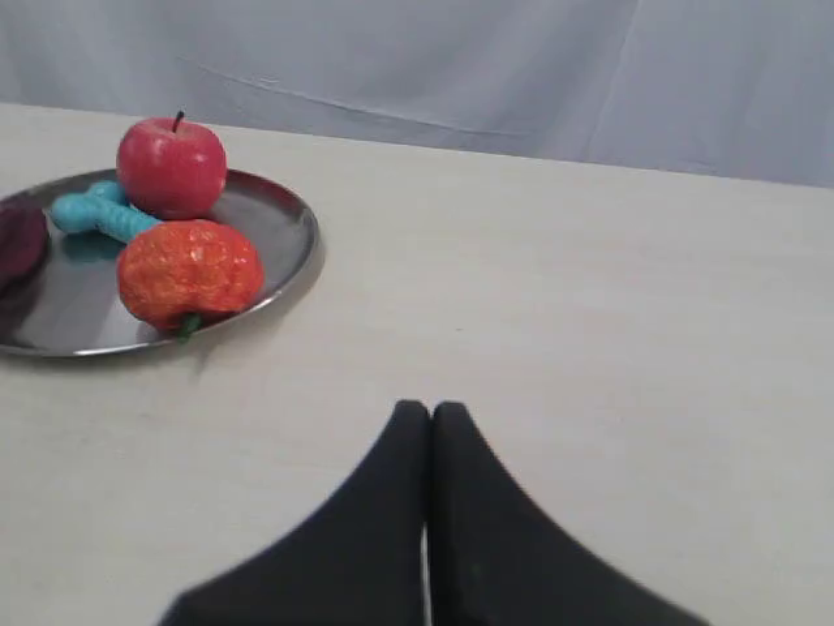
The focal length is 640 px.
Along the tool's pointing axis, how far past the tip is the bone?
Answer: 36.9 cm
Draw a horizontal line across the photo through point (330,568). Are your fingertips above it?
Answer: yes
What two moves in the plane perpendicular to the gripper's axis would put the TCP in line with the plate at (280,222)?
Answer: 10.6 cm to the left and 5.9 cm down
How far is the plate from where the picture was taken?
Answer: 52.1 cm
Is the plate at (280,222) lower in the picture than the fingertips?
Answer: no
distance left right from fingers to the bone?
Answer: 22.9 cm to the left
